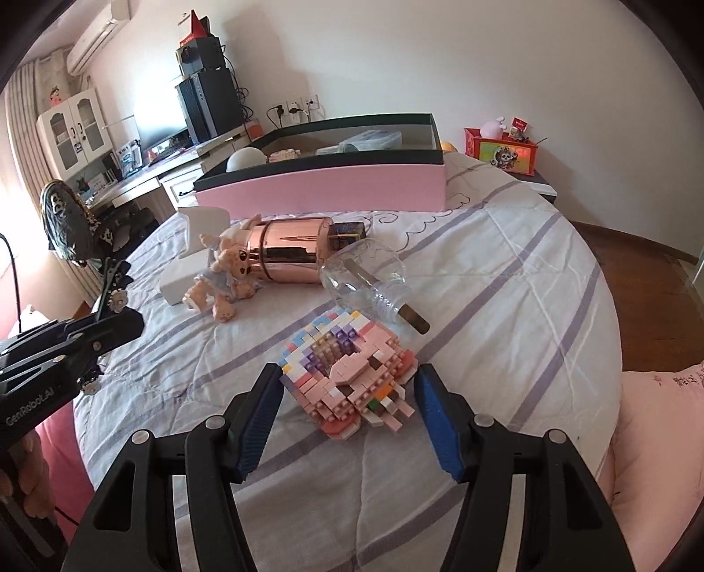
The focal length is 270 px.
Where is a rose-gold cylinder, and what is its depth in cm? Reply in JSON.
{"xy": [289, 249], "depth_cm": 16.6}
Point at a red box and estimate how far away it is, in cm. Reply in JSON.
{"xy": [511, 155], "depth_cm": 92.6}
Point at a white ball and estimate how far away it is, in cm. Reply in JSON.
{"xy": [245, 157], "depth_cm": 26.6}
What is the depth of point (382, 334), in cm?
11.4
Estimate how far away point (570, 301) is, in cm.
13.4
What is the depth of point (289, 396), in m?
0.13
